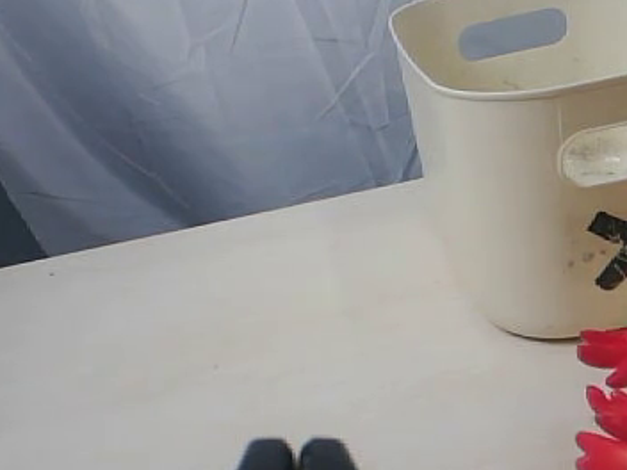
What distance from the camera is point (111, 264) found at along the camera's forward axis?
0.667m

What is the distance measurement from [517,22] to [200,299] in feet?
1.087

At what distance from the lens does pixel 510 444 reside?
41.0 centimetres

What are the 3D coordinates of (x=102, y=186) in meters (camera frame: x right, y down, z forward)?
(-0.224, -0.052, 0.925)

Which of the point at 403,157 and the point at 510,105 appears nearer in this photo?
the point at 510,105

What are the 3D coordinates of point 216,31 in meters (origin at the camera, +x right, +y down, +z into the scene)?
(-0.088, -0.185, 0.802)

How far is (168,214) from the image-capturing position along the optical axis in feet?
3.046

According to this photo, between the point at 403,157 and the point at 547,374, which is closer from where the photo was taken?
the point at 547,374

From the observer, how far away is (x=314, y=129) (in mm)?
844

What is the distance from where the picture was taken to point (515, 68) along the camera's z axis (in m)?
0.628

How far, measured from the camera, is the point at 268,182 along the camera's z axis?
0.882 metres

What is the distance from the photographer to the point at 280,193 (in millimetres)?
886

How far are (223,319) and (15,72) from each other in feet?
1.458

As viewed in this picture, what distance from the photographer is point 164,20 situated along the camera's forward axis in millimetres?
803

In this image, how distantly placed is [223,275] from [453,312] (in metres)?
0.177

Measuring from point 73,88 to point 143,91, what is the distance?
0.073 metres

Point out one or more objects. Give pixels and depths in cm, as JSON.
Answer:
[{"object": "red feet", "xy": [622, 456], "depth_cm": 31.4}]

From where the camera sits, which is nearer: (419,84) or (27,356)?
(419,84)
